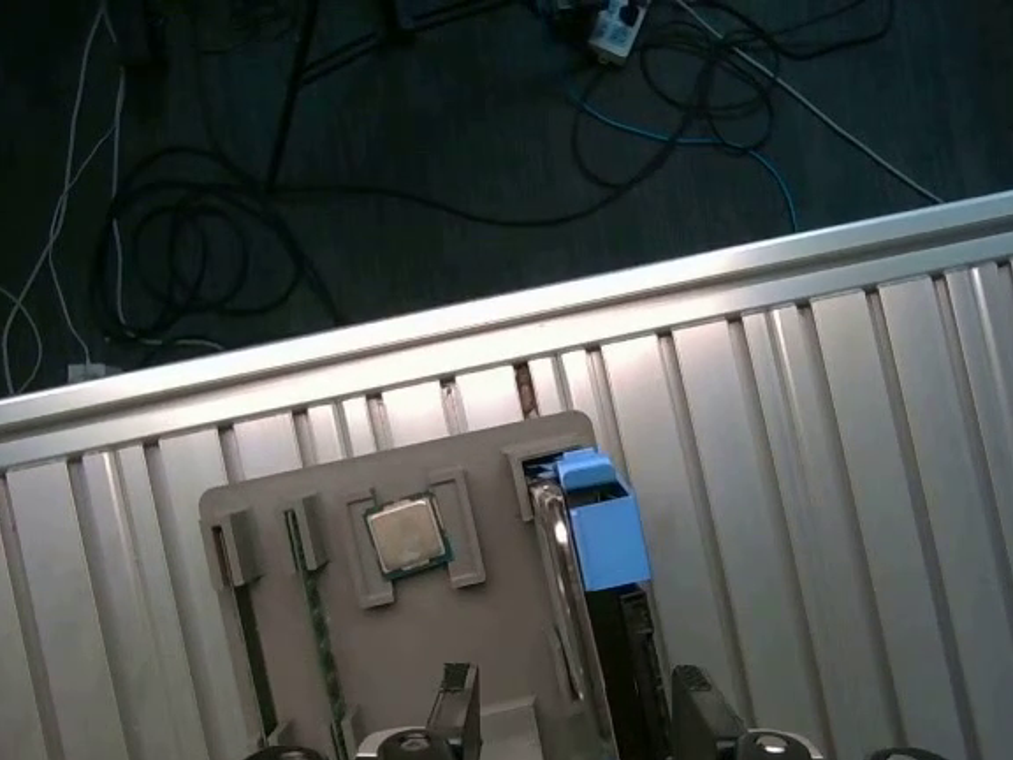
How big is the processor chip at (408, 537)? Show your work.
Actual span ≈ 3.5 cm
Edge pixels: (397, 501), (417, 568)
Apparent span = √((417 - 397)² + (568 - 501)²) = 70 px
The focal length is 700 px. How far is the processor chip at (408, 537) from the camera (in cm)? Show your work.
Distance from the camera = focal length · actual span / apparent span = 700 · 3.5 / 70 = 35.0 cm
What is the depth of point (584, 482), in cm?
21.3
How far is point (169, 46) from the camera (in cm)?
118.7
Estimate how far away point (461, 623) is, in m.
0.36
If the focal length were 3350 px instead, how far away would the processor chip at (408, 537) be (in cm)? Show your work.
Distance from the camera = focal length · actual span / apparent span = 3350 · 3.5 / 70 = 167.5 cm
